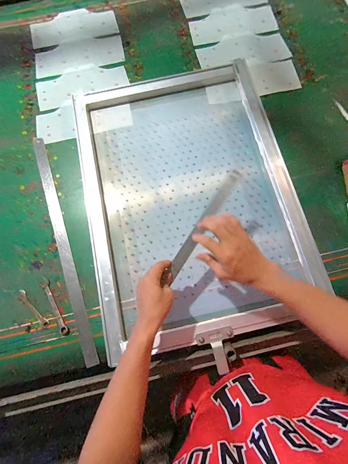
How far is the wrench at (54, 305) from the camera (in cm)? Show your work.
Opposite edges: (43, 279), (67, 335)
Actual size parallel to the image plane ~ 15.0 cm
Apparent size = sqrt((67 - 43)**2 + (335 - 279)**2) = 61 px
Focal length ~ 230 px
Distance = focal length * actual size / apparent size = 230 * 15.0 / 61 = 56.6 cm
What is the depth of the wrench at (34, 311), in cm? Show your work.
Opposite edges: (19, 291), (47, 326)
Actual size parallel to the image plane ~ 11.2 cm
Apparent size = sqrt((47 - 19)**2 + (326 - 291)**2) = 45 px
Distance = focal length * actual size / apparent size = 230 * 11.2 / 45 = 57.2 cm
